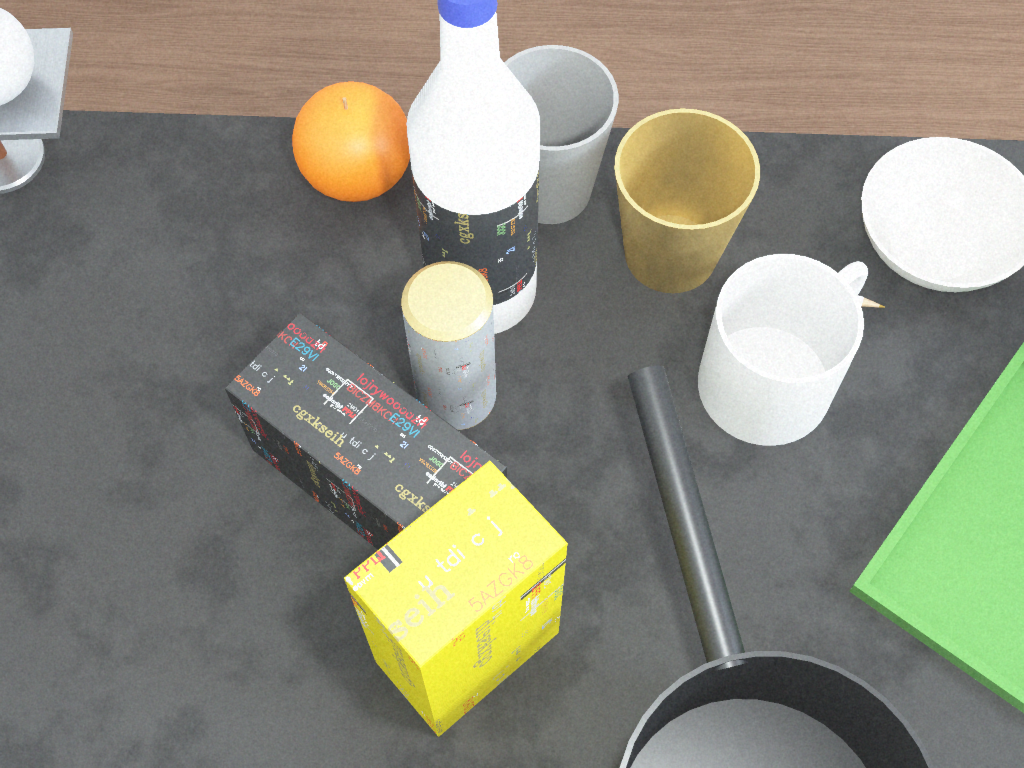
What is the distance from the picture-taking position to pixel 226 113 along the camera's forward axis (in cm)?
203.1

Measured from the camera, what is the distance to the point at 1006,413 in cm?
88.7

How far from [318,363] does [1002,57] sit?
1613 millimetres

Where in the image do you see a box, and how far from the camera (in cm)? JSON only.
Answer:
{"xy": [349, 433], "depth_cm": 78.2}

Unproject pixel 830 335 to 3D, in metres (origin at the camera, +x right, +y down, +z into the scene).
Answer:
(0.206, -0.031, 0.873)

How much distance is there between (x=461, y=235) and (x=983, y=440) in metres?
0.368

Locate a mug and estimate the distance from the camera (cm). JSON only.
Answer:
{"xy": [782, 339], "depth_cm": 91.1}

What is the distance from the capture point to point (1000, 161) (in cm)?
92.8

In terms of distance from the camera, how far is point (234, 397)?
0.797 metres

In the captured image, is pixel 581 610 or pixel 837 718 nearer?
pixel 837 718

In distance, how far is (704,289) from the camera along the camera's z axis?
3.060 ft

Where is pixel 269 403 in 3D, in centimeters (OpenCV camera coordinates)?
(-14.2, 1.1, 79.1)

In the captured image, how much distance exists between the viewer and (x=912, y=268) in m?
0.934

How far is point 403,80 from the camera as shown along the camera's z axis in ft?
6.746

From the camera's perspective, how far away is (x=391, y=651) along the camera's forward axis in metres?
0.708

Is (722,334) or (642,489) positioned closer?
(722,334)

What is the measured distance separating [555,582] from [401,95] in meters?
1.443

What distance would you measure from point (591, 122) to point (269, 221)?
0.781 feet

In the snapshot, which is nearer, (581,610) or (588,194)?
(581,610)
